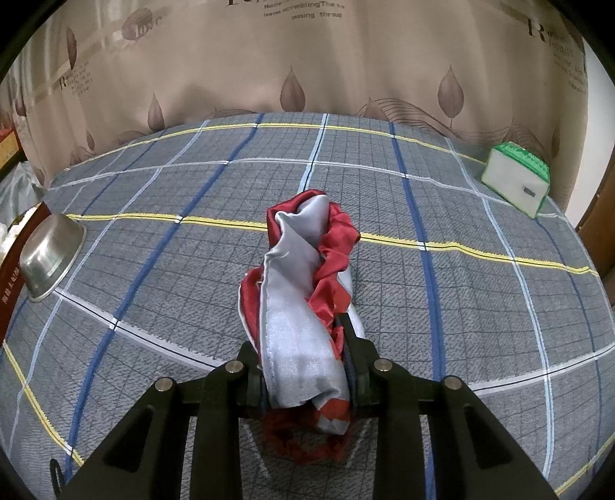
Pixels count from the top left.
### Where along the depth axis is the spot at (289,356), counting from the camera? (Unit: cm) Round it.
approximately 7 centimeters

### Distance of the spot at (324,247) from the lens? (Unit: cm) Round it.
approximately 10 centimeters

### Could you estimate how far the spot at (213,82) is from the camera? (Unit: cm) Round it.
approximately 30 centimeters

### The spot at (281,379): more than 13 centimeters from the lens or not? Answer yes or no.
no

